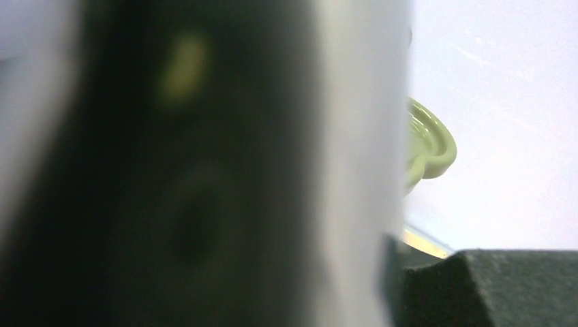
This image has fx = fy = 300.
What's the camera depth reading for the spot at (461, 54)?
about 0.398 metres
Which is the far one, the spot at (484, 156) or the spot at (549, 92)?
the spot at (484, 156)
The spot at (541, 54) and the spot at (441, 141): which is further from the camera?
the spot at (541, 54)
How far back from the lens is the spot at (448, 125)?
about 0.451 metres
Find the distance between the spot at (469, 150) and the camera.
about 0.456 metres
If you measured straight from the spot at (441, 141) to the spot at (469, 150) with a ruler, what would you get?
about 0.233 metres
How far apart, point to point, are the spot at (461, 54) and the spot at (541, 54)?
about 0.089 metres
